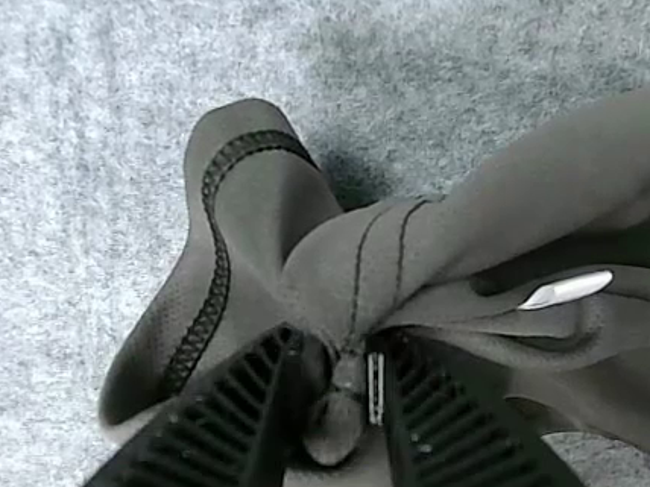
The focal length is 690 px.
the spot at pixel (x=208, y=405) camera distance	10 cm.
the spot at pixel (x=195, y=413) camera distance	10 cm.
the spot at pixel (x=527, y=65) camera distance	19 cm.
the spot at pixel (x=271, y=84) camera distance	20 cm.
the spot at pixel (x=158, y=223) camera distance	22 cm.
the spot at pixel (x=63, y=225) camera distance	22 cm.
